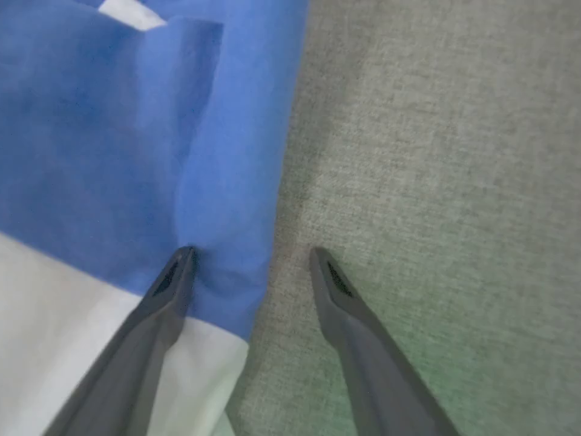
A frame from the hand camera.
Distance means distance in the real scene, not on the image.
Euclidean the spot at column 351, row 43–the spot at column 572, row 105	0.072 meters.
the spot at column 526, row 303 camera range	0.096 meters.
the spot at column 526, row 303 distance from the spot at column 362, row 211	0.055 meters.
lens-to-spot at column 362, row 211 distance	0.100 meters.
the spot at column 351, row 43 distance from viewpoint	0.105 meters.
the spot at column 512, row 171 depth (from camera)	0.099 meters.
